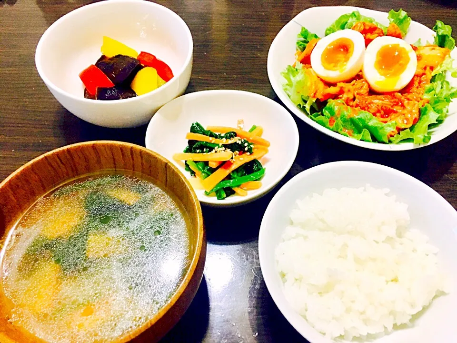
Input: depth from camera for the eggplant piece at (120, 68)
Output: roughly 37.0 cm
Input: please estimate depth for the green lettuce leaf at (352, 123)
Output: roughly 37.6 cm
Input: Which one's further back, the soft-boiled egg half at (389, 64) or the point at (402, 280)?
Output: the soft-boiled egg half at (389, 64)
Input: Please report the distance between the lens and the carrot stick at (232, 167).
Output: roughly 35.3 cm
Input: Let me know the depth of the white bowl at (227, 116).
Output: roughly 39.7 cm
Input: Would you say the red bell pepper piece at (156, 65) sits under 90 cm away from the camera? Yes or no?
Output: yes
